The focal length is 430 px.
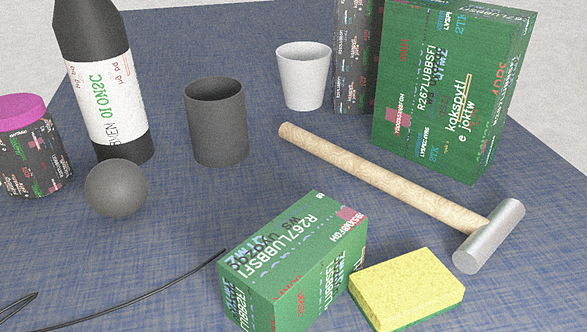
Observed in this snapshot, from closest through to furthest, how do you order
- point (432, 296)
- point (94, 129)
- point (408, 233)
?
1. point (432, 296)
2. point (408, 233)
3. point (94, 129)

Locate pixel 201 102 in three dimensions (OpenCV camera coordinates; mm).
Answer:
(-111, -77, 516)

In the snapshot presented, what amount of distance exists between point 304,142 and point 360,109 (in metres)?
0.144

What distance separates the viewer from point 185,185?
0.540 meters

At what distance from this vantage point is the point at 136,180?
46.8 cm

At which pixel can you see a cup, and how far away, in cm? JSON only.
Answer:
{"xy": [303, 74], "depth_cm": 64.9}

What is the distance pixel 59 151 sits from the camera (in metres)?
0.522

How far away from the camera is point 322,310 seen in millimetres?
383

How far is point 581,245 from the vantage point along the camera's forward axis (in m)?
0.445

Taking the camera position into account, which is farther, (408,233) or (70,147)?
(70,147)

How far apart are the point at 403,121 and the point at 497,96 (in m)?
0.123

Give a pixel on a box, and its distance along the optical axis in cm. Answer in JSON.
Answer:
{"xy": [448, 81], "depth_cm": 48.9}

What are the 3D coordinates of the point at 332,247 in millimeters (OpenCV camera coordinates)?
(32, 67, 352)

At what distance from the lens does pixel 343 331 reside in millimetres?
369

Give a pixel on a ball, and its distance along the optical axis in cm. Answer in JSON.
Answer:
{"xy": [116, 187], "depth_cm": 45.3}

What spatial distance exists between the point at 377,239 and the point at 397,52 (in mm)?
227

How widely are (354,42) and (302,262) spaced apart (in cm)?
38.5

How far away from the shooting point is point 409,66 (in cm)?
51.5

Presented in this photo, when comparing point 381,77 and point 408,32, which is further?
point 381,77

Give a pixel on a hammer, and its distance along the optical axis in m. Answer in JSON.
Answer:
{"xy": [421, 200], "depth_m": 0.479}

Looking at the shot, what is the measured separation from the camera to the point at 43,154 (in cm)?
50.0
